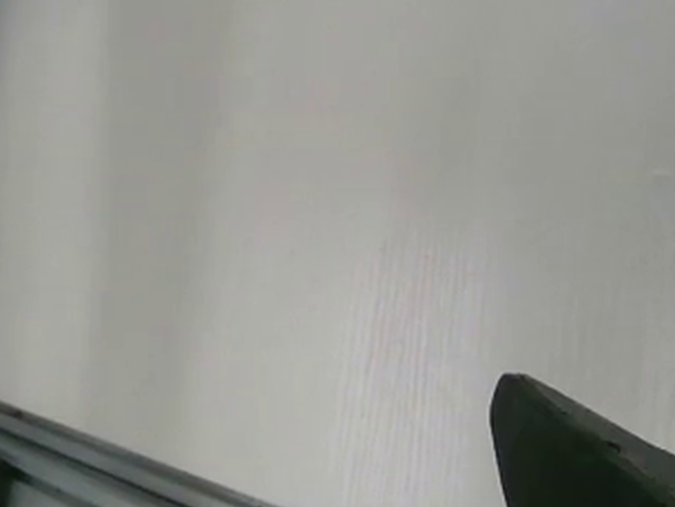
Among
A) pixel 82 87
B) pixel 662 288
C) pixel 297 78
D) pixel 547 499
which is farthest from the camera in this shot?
pixel 82 87

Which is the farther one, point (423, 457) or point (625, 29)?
point (423, 457)

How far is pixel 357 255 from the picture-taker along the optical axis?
0.408 m

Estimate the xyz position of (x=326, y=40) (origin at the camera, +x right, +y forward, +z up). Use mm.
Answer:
(-6, 425, 103)

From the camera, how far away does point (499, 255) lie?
1.211ft

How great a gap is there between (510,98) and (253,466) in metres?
0.218

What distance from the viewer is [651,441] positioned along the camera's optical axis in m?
0.330

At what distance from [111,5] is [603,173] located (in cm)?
32.2

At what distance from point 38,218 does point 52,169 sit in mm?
34

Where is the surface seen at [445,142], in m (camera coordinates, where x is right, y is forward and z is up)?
(0.046, 0.386, 0.048)

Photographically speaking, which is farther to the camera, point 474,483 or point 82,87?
point 82,87

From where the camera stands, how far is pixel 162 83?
490 mm

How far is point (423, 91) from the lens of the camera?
1.289 feet

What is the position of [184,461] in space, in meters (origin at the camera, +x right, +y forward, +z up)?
(-0.084, 0.467, -0.113)

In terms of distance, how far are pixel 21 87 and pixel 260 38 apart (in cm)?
21.5

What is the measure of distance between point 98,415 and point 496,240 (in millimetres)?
270

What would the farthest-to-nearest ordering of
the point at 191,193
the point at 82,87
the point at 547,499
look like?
1. the point at 82,87
2. the point at 191,193
3. the point at 547,499

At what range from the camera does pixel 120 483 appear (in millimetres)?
499

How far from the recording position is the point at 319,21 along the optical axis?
0.428m

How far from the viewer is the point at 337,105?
41.9 centimetres

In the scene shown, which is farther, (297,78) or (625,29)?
(297,78)

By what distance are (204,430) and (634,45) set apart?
0.278 meters

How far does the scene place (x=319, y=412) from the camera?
0.416 metres
